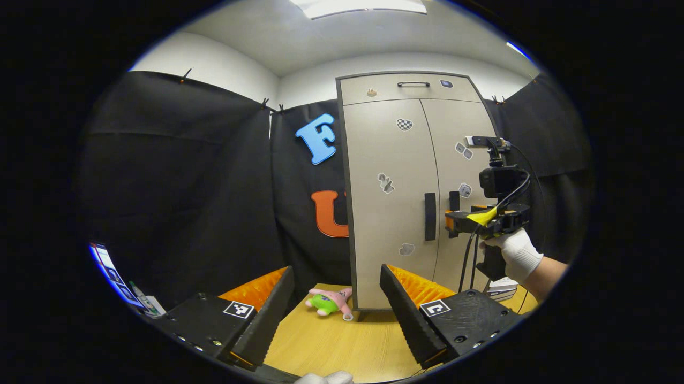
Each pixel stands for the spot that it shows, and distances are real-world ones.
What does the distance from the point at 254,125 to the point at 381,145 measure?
815 millimetres

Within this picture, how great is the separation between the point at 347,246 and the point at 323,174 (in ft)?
1.639

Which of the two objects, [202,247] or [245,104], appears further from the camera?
[245,104]

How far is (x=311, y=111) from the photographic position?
1026 millimetres

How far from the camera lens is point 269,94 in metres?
1.341

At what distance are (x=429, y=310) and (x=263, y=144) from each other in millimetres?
1082

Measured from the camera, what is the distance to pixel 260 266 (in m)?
0.781

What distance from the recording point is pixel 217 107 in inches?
24.97

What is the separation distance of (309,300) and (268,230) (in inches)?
19.46

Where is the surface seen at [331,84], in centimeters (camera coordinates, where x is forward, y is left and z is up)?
(131.6, 9.1, 114.4)

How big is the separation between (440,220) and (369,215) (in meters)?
0.206

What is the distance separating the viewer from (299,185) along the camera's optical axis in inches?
39.42

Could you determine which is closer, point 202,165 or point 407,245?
point 407,245

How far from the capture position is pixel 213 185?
2.110 ft

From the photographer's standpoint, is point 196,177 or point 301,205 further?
point 301,205

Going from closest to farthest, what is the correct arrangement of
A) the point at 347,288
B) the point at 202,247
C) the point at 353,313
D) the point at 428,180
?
the point at 428,180 → the point at 202,247 → the point at 353,313 → the point at 347,288

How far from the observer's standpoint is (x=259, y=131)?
0.899 meters

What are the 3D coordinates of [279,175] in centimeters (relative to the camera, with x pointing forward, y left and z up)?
(100.9, 38.8, 11.6)

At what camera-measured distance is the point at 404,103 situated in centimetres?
43.9

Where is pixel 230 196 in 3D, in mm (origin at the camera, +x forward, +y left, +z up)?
(712, 547, -21)

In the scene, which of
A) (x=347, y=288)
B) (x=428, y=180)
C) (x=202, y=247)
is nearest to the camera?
(x=428, y=180)

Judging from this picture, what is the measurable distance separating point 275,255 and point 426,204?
85.9cm

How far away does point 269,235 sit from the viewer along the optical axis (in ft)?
2.883
